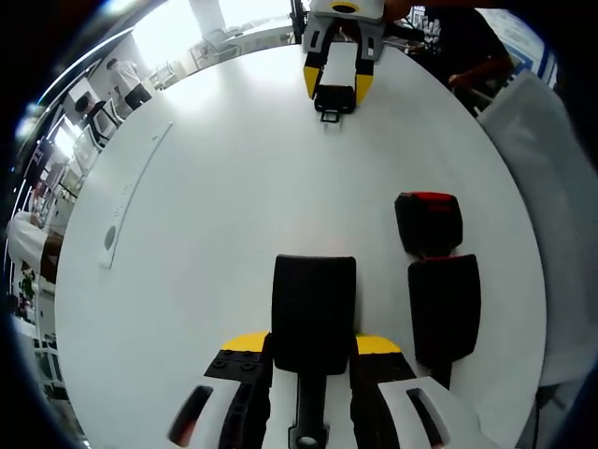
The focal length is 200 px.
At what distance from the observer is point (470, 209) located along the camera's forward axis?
14.5cm

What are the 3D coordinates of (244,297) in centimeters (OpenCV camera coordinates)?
(-4.8, 4.7, 14.2)

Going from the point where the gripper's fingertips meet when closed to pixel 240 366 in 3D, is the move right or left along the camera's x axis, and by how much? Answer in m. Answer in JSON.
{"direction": "left", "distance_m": 0.032}

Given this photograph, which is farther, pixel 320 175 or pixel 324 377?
pixel 320 175

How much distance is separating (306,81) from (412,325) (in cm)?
28.5

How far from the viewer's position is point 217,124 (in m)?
0.233

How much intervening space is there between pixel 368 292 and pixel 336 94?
22.8 cm

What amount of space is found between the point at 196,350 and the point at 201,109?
1.205ft

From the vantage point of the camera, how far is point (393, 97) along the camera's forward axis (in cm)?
21.7

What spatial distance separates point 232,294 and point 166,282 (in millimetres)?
78

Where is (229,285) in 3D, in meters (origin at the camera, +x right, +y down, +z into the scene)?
(-0.062, 0.039, 0.146)

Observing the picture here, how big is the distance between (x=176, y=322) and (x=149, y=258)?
8.0 cm

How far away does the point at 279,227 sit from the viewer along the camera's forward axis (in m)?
0.159

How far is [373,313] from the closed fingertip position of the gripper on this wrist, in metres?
0.045

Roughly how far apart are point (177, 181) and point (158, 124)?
0.850ft

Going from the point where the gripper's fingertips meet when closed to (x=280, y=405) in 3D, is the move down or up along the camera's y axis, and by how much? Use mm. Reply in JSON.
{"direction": "down", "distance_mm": 68}

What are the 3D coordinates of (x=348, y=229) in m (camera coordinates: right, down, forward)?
(0.033, -0.006, 0.152)

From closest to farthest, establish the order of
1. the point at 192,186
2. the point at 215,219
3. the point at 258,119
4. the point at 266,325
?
the point at 266,325, the point at 215,219, the point at 192,186, the point at 258,119

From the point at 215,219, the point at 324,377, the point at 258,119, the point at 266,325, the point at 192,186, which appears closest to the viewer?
the point at 324,377

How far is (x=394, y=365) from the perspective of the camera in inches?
2.62

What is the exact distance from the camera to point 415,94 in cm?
22.0

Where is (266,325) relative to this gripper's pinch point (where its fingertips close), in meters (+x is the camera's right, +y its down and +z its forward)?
(-0.032, 0.006, 0.017)

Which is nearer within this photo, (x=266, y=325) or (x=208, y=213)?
(x=266, y=325)

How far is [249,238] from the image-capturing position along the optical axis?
159 millimetres

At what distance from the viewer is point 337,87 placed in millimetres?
200

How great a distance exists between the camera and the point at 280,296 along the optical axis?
0.102m

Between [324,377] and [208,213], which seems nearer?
[324,377]
